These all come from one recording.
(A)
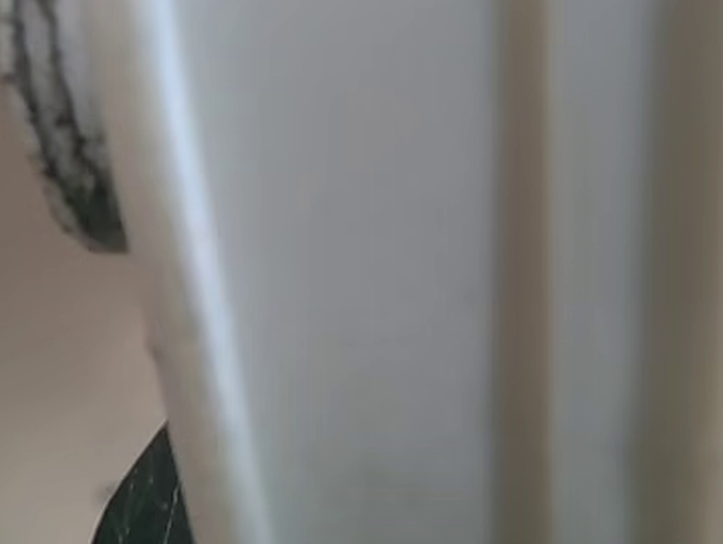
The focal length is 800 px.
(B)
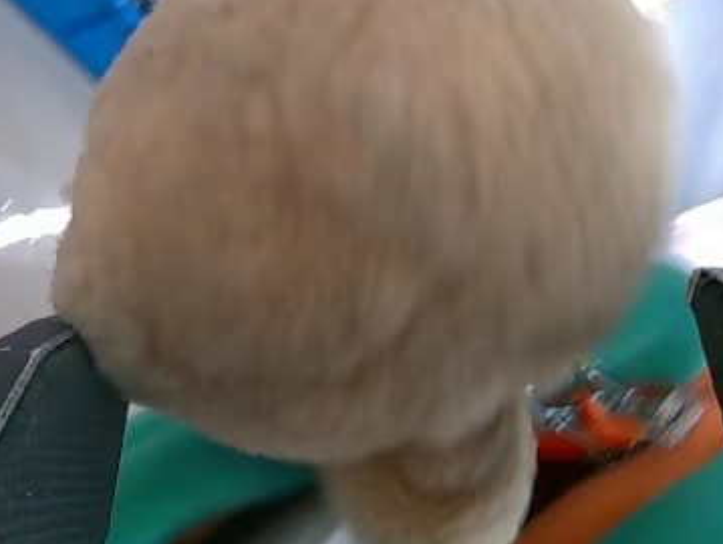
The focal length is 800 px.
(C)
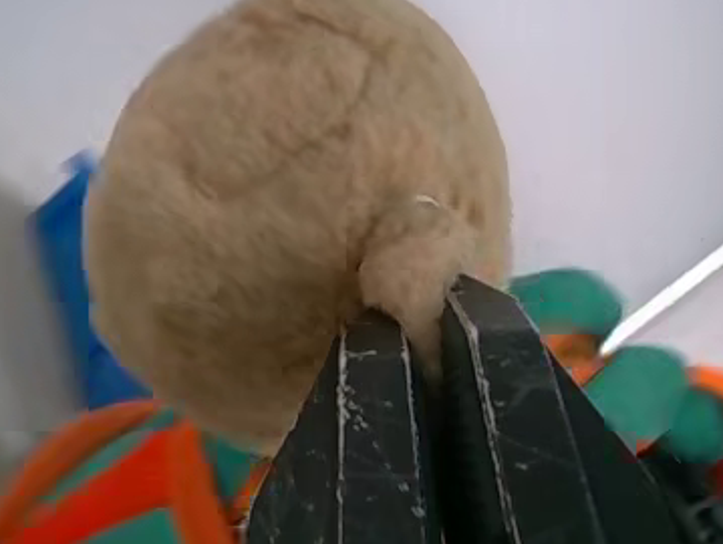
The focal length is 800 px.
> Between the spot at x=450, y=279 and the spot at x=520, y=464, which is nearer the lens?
Measured from the camera, the closer of the spot at x=520, y=464 and the spot at x=450, y=279 is the spot at x=520, y=464.
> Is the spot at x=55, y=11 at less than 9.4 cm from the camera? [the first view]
Yes.
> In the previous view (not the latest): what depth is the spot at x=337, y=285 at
The spot at x=337, y=285 lies at roughly 7.9 cm from the camera.
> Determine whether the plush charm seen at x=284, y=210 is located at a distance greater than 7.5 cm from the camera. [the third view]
Yes.
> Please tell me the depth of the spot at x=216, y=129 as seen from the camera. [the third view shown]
The depth at the spot at x=216, y=129 is 10.1 cm.
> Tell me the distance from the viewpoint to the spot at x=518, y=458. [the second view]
The spot at x=518, y=458 lies at roughly 10.1 cm from the camera.
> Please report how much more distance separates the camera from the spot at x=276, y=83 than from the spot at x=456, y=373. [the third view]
The distance from the camera to the spot at x=276, y=83 minus the distance to the spot at x=456, y=373 comes out to 2.6 cm.
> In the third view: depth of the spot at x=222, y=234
The distance from the camera to the spot at x=222, y=234 is 10.1 cm.
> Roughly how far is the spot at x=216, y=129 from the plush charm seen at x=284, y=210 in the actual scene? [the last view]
The vector from the spot at x=216, y=129 to the plush charm seen at x=284, y=210 has a length of 1.4 cm.
